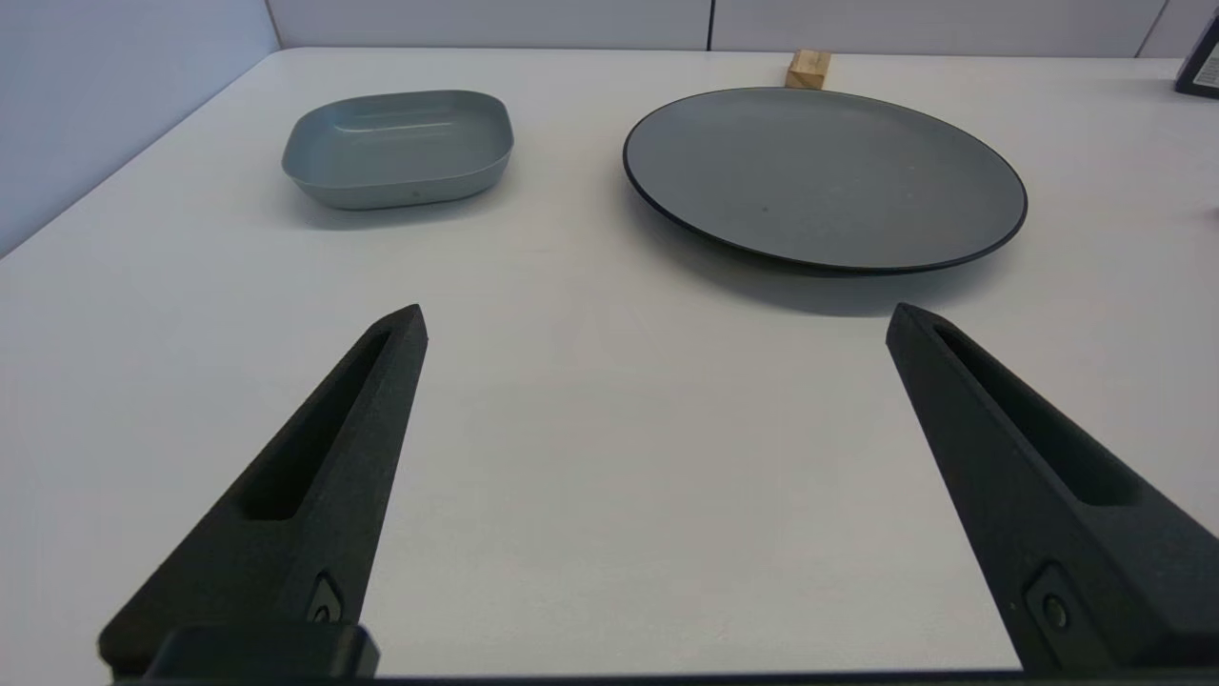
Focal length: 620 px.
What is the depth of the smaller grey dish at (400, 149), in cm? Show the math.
Real span ≈ 13.6 cm
Edges: (282, 161), (512, 138)
Apparent span = sqrt((512 - 282)^2 + (161 - 138)^2) = 231 px
Depth = focal length * real span / apparent span = 620 * 13.6 / 231 = 36.5 cm
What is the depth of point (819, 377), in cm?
25.8
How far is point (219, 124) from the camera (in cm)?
44.1
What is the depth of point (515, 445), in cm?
23.0
